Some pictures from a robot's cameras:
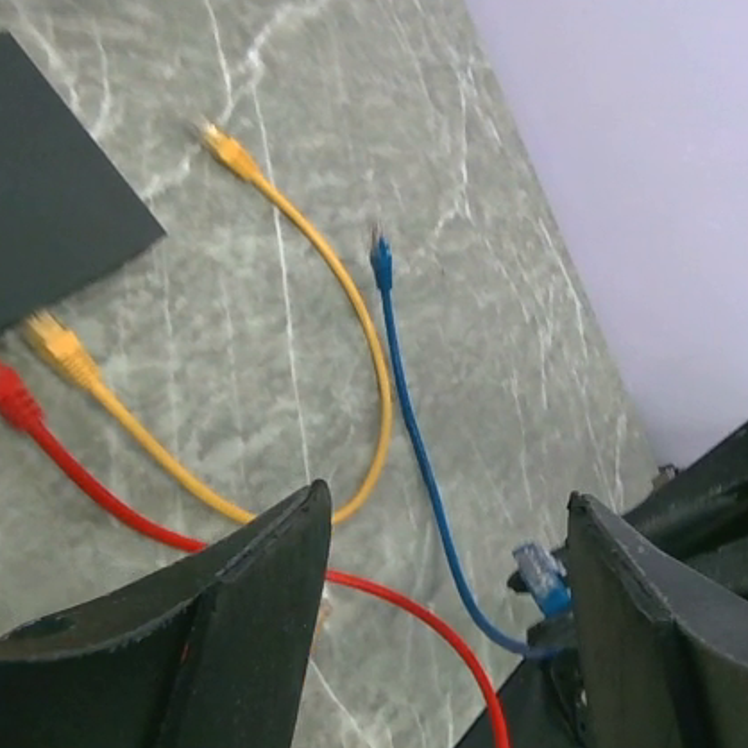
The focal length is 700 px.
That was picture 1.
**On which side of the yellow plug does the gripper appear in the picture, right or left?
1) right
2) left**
1)

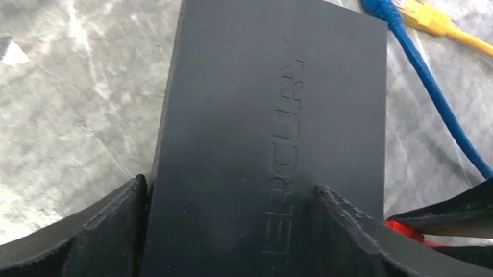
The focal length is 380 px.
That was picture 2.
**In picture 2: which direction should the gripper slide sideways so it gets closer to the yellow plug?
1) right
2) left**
1)

